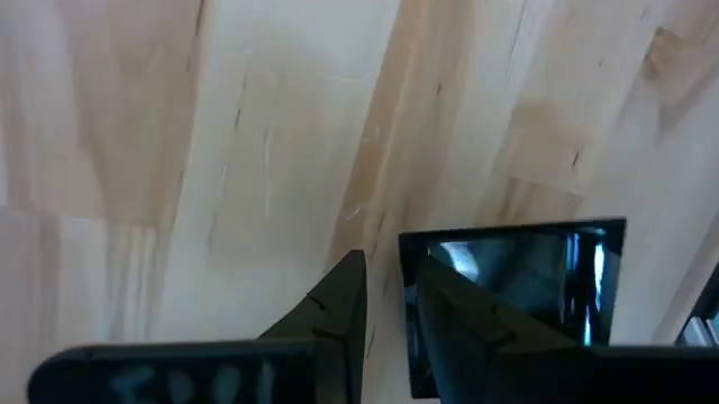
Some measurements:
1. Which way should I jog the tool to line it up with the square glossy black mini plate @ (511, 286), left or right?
right
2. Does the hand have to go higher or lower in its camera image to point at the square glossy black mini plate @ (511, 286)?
down
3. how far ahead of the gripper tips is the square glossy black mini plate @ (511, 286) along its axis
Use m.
0.011 meters
